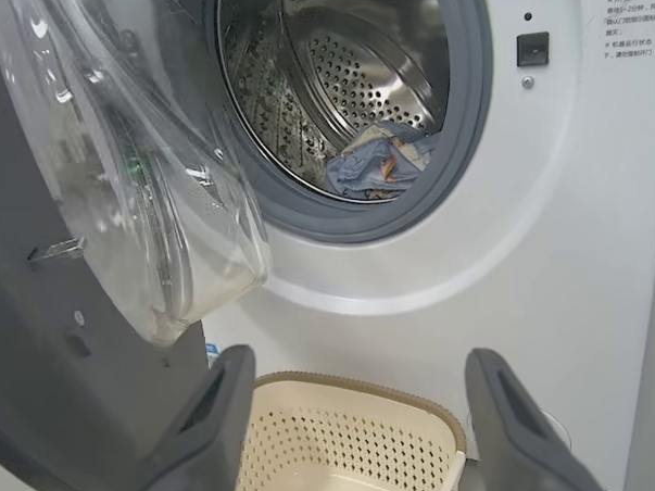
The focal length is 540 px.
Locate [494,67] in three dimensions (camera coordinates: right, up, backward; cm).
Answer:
(12.1, 12.8, -38.7)

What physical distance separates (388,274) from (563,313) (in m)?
0.165

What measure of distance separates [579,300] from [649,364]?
13.34 inches

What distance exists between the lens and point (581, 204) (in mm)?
384

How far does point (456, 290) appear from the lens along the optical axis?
1.557ft

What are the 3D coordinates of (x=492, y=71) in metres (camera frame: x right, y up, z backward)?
(0.120, 0.126, -0.389)

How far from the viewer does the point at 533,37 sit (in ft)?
1.192

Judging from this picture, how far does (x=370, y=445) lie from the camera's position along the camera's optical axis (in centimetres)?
58.6

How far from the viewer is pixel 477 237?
17.97 inches

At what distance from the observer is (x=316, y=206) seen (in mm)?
558

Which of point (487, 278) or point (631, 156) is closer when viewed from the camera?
point (631, 156)

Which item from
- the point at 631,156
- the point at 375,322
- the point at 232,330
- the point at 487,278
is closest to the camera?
the point at 631,156

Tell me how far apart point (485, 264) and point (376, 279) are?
0.117 meters

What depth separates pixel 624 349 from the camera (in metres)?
0.420

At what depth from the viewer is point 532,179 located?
408 mm

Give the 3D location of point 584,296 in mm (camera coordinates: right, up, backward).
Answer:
(204, -40, -415)

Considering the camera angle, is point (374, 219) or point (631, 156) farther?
point (374, 219)

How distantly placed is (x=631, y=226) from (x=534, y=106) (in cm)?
11.0

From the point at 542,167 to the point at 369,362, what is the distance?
277 millimetres

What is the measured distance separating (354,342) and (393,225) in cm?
14.6

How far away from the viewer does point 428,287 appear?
504 mm

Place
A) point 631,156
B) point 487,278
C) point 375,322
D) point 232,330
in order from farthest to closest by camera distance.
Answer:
point 232,330
point 375,322
point 487,278
point 631,156

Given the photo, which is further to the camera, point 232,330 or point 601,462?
point 232,330
